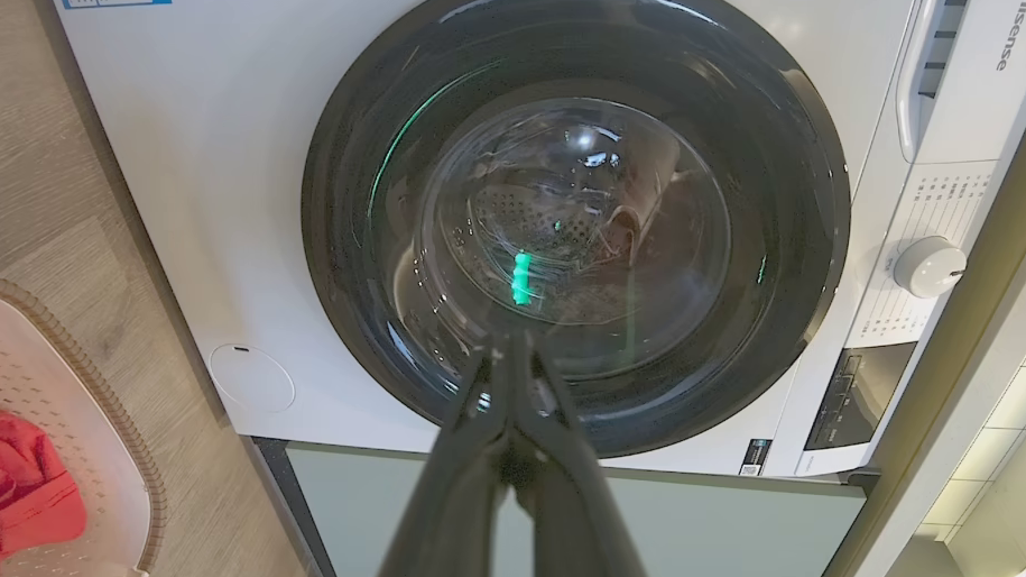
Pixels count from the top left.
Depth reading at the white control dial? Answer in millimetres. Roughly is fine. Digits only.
471
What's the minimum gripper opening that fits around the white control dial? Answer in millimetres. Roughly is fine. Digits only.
53
